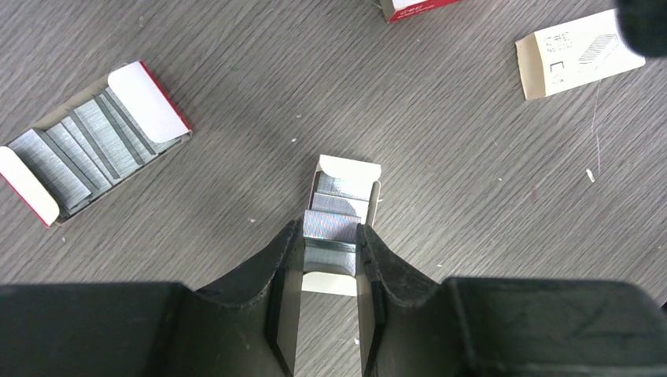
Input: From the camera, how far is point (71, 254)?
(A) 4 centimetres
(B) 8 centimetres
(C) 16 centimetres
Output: C
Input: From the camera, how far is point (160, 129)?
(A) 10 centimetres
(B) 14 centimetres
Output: B
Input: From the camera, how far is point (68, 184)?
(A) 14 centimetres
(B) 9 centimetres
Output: A
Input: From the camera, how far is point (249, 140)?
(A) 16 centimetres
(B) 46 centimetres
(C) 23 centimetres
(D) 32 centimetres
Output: A
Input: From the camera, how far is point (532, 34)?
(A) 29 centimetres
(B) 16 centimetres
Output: B
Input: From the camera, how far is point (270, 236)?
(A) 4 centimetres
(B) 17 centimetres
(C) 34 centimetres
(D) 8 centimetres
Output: B
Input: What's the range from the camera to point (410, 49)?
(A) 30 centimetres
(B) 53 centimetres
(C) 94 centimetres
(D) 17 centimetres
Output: D
